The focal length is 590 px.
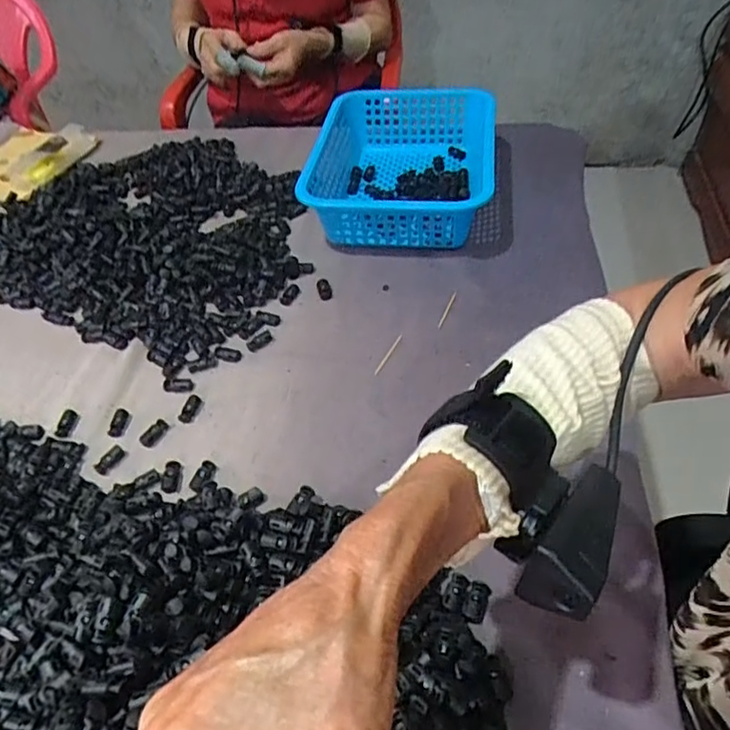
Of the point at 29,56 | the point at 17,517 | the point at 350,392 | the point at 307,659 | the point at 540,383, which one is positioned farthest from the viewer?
the point at 29,56

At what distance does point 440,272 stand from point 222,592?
422 mm

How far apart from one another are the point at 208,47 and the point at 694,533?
934 mm

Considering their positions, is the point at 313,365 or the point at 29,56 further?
the point at 29,56

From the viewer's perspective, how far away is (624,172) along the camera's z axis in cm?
173.7

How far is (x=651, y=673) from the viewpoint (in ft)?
1.21

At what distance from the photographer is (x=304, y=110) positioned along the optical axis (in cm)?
106.1

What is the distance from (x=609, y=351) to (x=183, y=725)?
0.792 ft

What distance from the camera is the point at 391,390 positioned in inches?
22.11

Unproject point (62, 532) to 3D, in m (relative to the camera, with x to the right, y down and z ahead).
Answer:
(-0.242, 0.134, 0.472)

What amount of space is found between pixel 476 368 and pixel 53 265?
1.695 feet

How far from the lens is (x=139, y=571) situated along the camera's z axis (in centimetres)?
40.7

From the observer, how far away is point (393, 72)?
134.0cm

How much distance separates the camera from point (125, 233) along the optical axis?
71.2cm

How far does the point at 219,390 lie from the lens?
57.6cm

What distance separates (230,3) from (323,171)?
0.49m

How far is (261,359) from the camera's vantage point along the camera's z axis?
1.969 ft

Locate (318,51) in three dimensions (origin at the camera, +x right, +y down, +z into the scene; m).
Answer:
(-0.078, -0.526, 0.992)

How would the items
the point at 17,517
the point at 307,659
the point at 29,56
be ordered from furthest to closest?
the point at 29,56
the point at 17,517
the point at 307,659

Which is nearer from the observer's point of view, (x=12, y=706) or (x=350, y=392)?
(x=12, y=706)

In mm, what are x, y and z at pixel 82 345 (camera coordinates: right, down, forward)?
(-304, -21, 635)

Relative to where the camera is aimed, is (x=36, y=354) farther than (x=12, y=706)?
Yes

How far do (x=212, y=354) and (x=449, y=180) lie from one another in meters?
0.41
